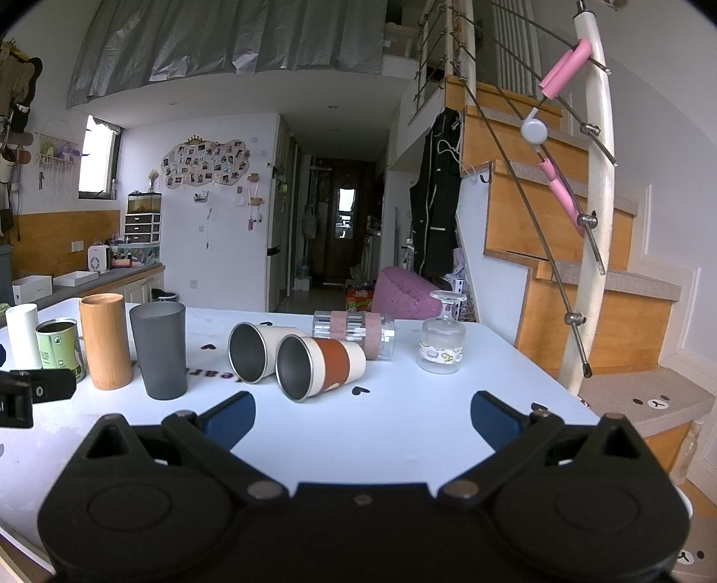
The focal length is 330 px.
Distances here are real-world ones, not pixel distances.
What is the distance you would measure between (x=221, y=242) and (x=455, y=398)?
2.855 metres

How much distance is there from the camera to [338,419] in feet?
1.214

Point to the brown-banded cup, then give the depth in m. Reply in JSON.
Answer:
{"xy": [318, 365], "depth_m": 0.374}

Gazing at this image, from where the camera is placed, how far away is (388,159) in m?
2.880

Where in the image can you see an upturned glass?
(441,336)

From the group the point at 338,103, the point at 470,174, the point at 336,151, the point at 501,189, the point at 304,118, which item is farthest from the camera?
the point at 336,151

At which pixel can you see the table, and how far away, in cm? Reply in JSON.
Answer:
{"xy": [403, 430], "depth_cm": 35.5}

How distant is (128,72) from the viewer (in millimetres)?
1432

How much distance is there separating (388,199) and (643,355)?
2480 millimetres

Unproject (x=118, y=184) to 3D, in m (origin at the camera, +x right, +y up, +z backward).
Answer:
(-2.492, 1.266, -2.475)

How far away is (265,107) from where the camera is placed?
92.40 inches

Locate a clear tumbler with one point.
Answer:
[354, 334]

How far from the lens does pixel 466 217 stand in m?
0.964

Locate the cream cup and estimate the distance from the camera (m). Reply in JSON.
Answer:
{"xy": [260, 352], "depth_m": 0.435}

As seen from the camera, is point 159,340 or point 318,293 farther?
point 318,293

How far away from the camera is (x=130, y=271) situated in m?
2.210

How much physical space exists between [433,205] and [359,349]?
2.960 ft

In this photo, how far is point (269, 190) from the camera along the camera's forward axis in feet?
8.910

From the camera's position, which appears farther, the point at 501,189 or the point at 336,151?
the point at 336,151

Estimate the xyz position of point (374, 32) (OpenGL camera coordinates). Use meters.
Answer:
(0.051, 1.785, -1.576)

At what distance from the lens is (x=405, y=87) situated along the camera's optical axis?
1873 mm

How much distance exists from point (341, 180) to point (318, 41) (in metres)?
2.891
